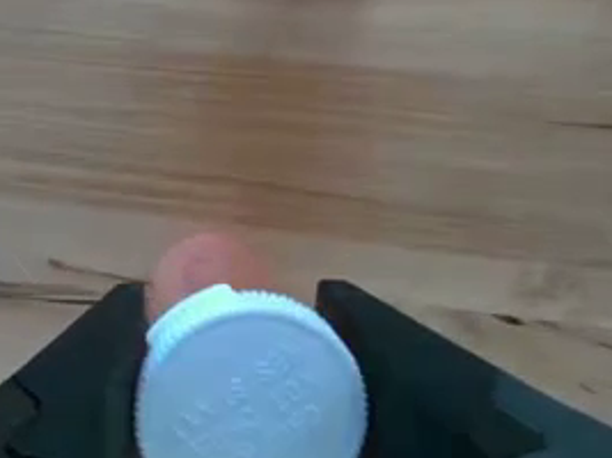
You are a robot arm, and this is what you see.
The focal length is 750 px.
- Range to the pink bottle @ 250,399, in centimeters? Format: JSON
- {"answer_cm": 8.2}
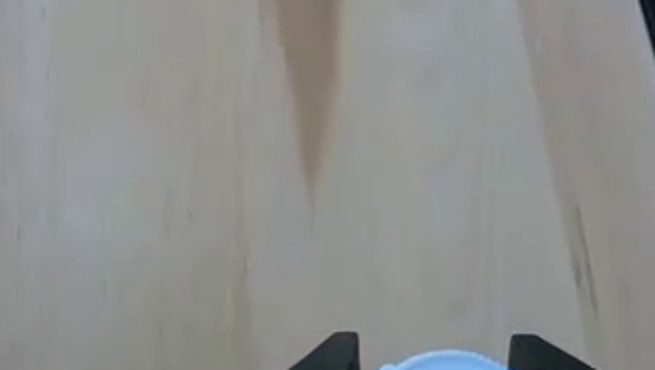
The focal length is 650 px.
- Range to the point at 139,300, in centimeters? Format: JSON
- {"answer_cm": 14.8}
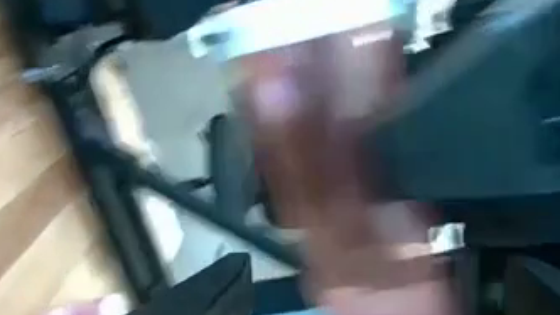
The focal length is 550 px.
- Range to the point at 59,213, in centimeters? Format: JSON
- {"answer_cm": 54.7}
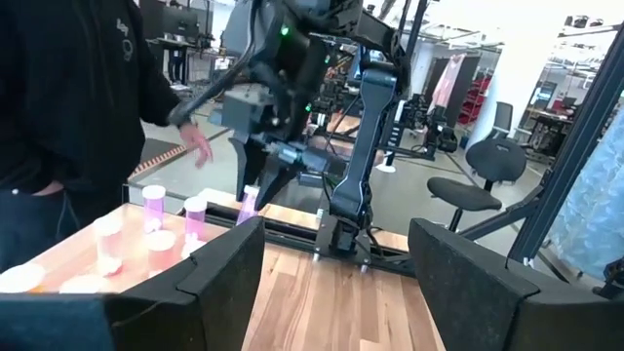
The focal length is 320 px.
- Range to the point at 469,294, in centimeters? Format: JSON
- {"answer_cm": 7.3}
